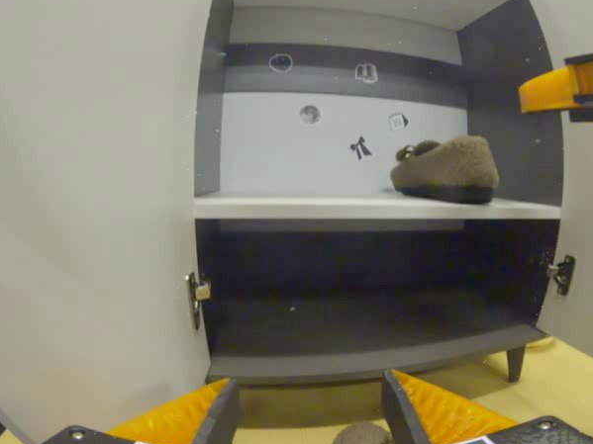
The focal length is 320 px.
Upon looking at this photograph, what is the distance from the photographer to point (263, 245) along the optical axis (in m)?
0.54

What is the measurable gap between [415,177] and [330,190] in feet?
0.66

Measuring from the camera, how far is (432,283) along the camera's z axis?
0.57m

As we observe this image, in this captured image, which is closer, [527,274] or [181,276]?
[181,276]

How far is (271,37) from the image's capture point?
0.51 metres

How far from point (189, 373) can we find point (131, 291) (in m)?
0.14

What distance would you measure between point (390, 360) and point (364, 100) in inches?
19.66

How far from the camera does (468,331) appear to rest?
36.3cm

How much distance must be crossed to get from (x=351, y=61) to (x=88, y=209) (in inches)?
22.48

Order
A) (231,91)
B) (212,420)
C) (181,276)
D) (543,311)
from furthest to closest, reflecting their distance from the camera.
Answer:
(231,91) > (543,311) > (181,276) > (212,420)

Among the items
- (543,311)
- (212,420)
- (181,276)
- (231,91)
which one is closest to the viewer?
(212,420)

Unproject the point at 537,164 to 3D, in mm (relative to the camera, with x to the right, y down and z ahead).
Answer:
(381, -104, 389)

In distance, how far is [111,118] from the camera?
0.14m

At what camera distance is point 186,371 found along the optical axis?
0.24m

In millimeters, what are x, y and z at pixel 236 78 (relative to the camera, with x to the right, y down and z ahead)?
(-111, -297, 517)

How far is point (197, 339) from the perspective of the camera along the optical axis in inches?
10.94

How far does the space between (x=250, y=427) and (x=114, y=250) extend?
337 millimetres

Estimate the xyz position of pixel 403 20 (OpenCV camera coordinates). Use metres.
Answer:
(0.228, -0.495, 0.523)

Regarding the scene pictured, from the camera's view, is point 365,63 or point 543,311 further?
point 365,63

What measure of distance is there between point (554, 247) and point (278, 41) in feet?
2.02

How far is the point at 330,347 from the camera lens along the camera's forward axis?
353mm

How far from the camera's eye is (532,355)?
437mm
